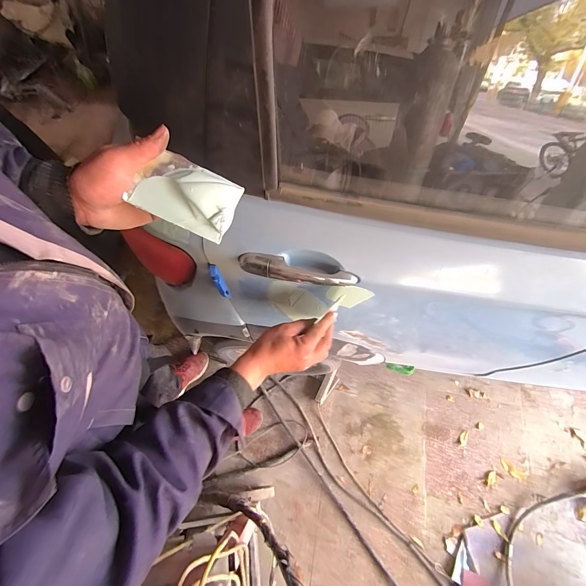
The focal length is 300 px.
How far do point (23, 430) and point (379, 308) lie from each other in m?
0.532

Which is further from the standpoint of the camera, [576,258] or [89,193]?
[576,258]

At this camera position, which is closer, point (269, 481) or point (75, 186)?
point (75, 186)

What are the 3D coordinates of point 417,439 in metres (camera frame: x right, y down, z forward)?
(0.523, 0.615, 1.276)

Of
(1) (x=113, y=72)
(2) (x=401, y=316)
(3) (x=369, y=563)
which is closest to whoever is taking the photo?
(1) (x=113, y=72)

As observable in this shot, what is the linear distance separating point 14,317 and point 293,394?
122.9 cm

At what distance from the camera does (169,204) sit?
357mm

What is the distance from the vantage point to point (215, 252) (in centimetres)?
54.9

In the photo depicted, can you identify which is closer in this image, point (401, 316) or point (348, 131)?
point (401, 316)

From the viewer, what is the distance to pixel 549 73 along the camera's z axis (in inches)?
68.88

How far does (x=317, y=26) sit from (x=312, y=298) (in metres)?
1.309

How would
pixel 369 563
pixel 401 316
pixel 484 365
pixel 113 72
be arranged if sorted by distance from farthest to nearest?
1. pixel 369 563
2. pixel 484 365
3. pixel 401 316
4. pixel 113 72

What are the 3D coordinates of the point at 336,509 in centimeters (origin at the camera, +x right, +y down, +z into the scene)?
(16.7, 83.5, 117.7)

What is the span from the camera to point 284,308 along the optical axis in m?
0.651

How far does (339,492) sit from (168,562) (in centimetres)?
78.1

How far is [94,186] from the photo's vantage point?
328mm

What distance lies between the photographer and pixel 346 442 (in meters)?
1.279

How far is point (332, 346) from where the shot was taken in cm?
84.3

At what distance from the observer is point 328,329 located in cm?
53.8

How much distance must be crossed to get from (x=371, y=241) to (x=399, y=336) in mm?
313

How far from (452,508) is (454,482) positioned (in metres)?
0.090

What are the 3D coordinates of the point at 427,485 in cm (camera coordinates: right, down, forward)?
(53.7, 76.7, 121.4)

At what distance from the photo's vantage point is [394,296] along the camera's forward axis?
55.2cm
